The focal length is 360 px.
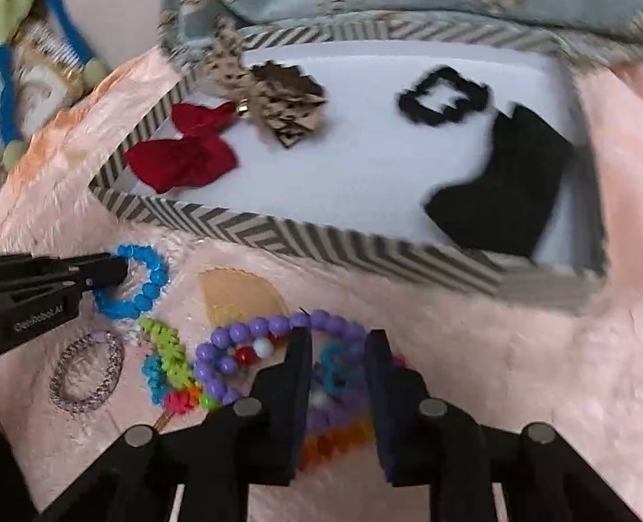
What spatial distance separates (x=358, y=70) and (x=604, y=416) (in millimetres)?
305

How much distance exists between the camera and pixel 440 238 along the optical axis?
17.2 cm

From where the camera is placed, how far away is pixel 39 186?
0.36 meters

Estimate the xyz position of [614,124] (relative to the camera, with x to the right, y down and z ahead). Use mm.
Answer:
(207, -95, 174)

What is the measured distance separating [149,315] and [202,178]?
103mm

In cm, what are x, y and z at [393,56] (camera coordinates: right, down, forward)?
(6.4, -18.4, 27.8)

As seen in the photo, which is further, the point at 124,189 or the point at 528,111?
the point at 124,189

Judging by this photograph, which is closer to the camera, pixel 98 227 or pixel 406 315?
pixel 406 315

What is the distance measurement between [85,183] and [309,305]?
264 millimetres

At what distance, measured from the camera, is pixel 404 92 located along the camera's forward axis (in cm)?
23.5

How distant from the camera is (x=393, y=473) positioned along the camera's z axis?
0.217 feet

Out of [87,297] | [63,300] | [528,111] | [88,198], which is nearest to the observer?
[63,300]

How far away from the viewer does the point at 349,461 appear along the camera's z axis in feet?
0.40

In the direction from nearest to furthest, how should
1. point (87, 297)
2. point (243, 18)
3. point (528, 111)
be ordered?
point (528, 111) → point (87, 297) → point (243, 18)

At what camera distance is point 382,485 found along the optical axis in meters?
0.11

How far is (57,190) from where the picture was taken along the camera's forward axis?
0.879ft

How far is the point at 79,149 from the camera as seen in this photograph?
38.4 centimetres

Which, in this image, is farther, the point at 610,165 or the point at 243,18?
the point at 243,18

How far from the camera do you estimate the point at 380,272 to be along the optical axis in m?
0.16

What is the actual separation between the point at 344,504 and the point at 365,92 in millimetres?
269

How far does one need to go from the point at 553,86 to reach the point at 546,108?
0.099ft

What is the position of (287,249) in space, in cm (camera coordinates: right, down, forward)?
(-1.8, -0.6, 18.3)

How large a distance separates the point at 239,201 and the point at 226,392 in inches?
5.11
